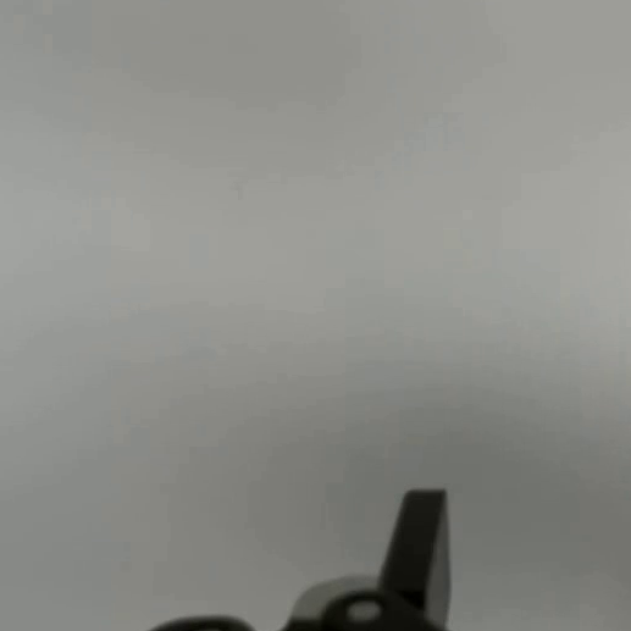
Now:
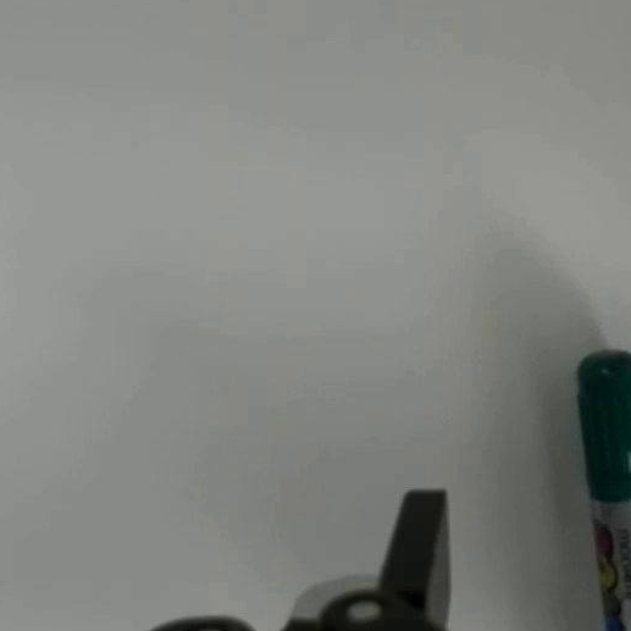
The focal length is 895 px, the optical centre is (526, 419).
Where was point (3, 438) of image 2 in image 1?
out of view
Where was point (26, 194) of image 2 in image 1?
out of view
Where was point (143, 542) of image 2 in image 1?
out of view
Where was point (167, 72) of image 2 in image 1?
out of view
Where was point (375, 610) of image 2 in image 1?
on the gripper
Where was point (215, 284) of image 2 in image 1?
out of view
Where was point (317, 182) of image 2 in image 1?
out of view
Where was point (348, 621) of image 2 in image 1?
on the gripper
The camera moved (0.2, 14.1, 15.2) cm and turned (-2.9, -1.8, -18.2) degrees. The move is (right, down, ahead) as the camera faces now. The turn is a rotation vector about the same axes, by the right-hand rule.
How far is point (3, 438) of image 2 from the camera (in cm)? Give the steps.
Match in image 1: out of view, so can't triangulate
Depth by eye ≈ 22.9 cm
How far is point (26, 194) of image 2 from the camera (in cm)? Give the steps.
Match in image 1: out of view, so can't triangulate
Depth by eye ≈ 21.2 cm
